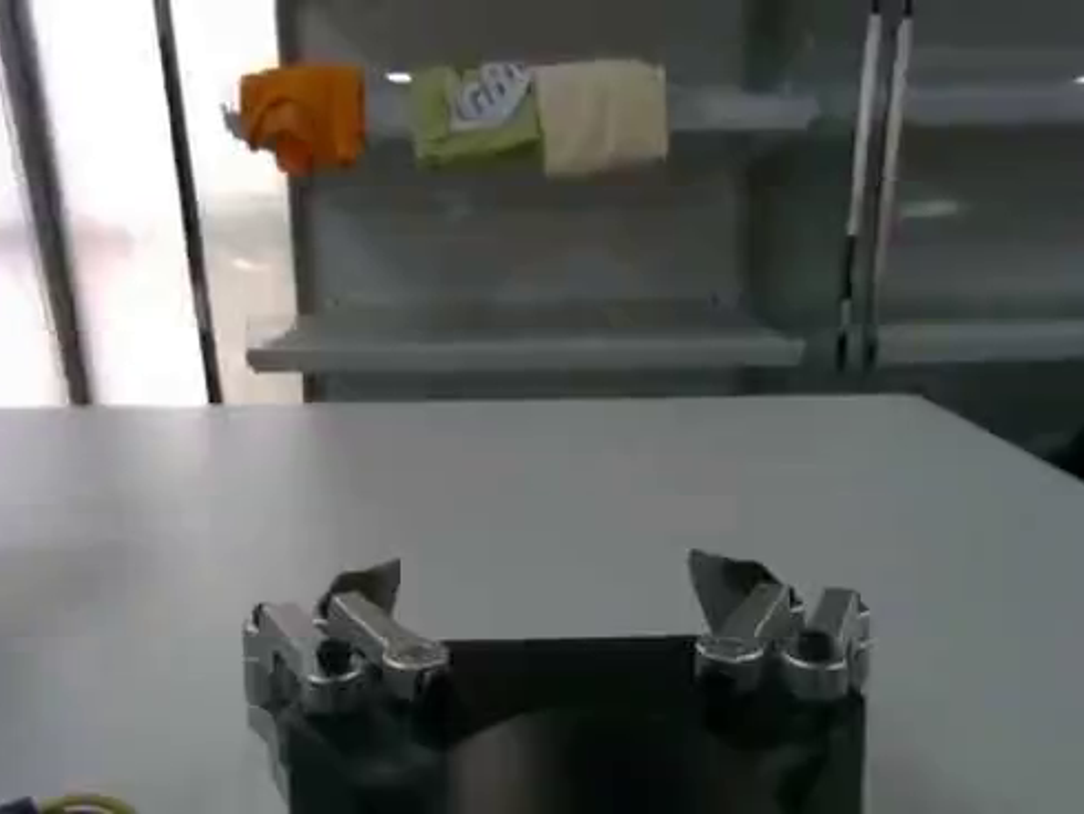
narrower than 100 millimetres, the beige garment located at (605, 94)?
No
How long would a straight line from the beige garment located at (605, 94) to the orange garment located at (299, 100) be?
Approximately 450 millimetres
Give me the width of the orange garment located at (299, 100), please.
Approximately 187 millimetres
